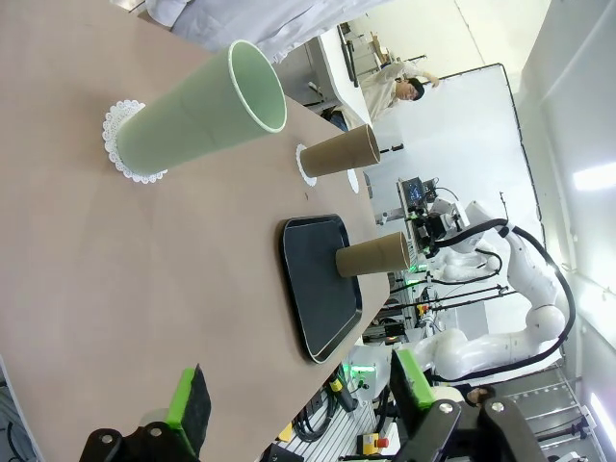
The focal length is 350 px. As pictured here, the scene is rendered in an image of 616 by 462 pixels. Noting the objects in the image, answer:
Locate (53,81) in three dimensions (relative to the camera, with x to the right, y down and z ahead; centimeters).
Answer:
(-22.9, -14.3, 24.0)

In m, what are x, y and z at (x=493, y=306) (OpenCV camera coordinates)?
(1.805, 0.661, 2.928)

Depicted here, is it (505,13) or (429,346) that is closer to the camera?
(429,346)

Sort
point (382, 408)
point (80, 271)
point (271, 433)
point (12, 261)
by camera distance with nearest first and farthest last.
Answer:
point (12, 261) → point (80, 271) → point (271, 433) → point (382, 408)

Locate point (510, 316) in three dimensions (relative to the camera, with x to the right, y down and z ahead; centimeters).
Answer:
(201.1, 76.8, 290.8)

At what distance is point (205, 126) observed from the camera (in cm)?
26.4

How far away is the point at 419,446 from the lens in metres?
0.079

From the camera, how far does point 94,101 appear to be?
286 mm

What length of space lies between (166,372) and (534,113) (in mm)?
4603

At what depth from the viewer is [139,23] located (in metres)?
0.352

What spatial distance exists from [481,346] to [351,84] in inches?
50.41

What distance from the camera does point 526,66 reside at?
3.463m

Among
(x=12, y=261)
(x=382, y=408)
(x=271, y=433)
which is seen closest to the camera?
(x=12, y=261)

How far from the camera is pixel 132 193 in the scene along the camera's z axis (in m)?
0.318

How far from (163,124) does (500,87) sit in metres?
4.046

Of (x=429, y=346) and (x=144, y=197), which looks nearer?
(x=144, y=197)

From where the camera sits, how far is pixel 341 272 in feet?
2.594

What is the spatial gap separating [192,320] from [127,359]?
9.6 cm

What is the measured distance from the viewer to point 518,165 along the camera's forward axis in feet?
10.452

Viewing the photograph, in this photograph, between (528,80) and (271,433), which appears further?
(528,80)

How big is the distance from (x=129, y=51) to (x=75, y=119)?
0.426 ft

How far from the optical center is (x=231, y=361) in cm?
40.3

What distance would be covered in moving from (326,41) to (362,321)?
115.9cm
